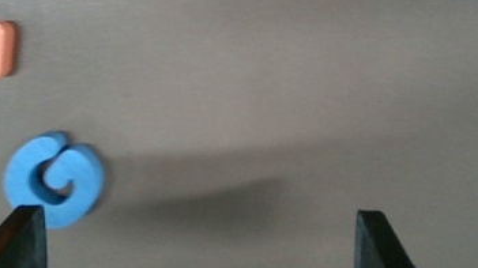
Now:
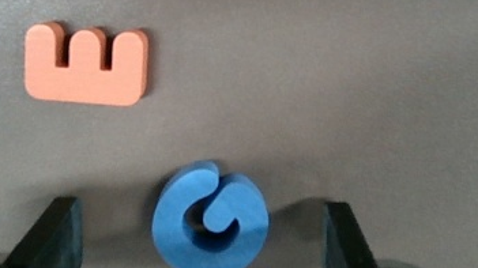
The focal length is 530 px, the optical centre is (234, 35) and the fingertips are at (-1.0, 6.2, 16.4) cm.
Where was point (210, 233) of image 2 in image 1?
[49, 189]
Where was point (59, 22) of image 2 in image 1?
out of view
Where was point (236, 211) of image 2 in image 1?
[71, 173]
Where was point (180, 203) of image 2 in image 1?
[26, 162]
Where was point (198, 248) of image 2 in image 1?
[40, 200]
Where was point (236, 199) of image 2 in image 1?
[71, 163]
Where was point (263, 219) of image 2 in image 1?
[95, 182]
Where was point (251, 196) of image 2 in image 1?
[84, 162]
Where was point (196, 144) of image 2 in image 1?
[51, 117]
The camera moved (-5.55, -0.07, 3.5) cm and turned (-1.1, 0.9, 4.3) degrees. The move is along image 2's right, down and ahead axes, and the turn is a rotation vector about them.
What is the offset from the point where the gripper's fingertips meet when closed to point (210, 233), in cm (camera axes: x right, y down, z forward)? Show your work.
In image 1: (49, 189)
Lens distortion: small
Without the rotation = (49, 189) rotated by (1.1, -0.9, -4.3) degrees = (52, 193)
Shift in x = 52 - 210 = -158 px
Pixels from centre = 52 - 234 = -182 px
Depth = (focal length · move right - pixels from centre · move ahead) / shift = (530 · (-5.55) - (-182) · 3.5) / (-158) = (-2941.5 - (-637)) / (-158) = -2304.5 / (-158) = 14.6 cm
Right of the camera = (x - centre x) · depth / focal length = (210 - 234) · 14.6 / 530 = -0.7 cm
Down from the camera = (y - centre y) · depth / focal length = (233 - 35) · 14.6 / 530 = 5.5 cm
From the fingertips = (right, down, depth) - fingertips = (-0.7, 5.5, 14.6) - (-1.0, 6.2, 16.4) = (0.3, -0.7, -1.8) cm
Between the fingers? yes
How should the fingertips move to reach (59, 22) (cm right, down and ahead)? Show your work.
In image 1: out of view, so can't triangulate
Depth ≈ 14.6 cm
Right of the camera = (x - centre x) · depth / focal length = (59 - 234) · 14.6 / 530 = -4.8 cm
Down from the camera = (y - centre y) · depth / focal length = (22 - 35) · 14.6 / 530 = -0.4 cm
From the fingertips = (right, down, depth) - fingertips = (-4.8, -0.4, 14.6) - (-1.0, 6.2, 16.4) = (-3.8, -6.6, -1.8) cm
Between the fingers? no
